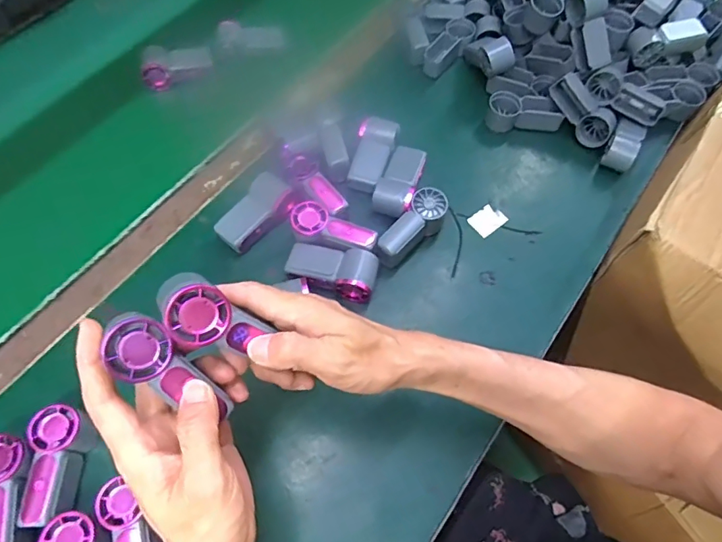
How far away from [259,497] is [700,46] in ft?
2.434

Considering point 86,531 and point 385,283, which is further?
point 385,283

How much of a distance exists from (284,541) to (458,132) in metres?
0.493

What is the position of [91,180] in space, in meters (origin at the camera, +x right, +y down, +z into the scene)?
(-0.342, -0.114, 0.632)

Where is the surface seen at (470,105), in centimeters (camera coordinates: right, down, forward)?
(14.3, -21.6, 63.8)

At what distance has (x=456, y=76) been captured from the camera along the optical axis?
656 mm

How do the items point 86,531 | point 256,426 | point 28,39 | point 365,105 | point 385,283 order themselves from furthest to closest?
point 28,39
point 365,105
point 385,283
point 256,426
point 86,531

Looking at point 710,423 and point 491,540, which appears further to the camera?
point 491,540

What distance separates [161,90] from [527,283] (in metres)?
0.533

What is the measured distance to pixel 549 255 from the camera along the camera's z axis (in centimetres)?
54.1

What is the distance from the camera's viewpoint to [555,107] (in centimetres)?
59.5

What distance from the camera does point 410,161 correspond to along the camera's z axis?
0.570 m

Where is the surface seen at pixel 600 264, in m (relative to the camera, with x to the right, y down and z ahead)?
(0.268, -0.008, 0.541)

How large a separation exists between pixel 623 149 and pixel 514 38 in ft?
0.651

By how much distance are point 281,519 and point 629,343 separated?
414mm

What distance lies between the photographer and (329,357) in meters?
0.319

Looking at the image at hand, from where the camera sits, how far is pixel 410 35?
2.115 feet

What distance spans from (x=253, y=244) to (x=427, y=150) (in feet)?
0.794

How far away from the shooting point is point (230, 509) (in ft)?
0.965

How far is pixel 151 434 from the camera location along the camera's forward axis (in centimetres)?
31.0

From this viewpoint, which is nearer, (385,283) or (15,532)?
(15,532)

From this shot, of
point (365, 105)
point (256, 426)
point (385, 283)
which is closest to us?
point (256, 426)

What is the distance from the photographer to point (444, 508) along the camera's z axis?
43.7 centimetres
